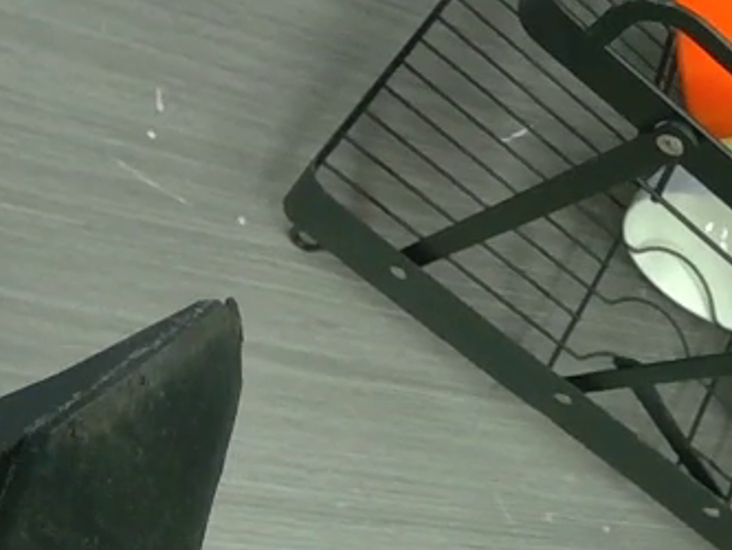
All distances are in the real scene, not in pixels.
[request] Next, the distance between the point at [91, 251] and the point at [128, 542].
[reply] 33.4 centimeters
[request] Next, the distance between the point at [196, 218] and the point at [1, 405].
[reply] 34.8 centimeters
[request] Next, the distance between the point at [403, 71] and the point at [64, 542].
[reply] 42.1 centimeters
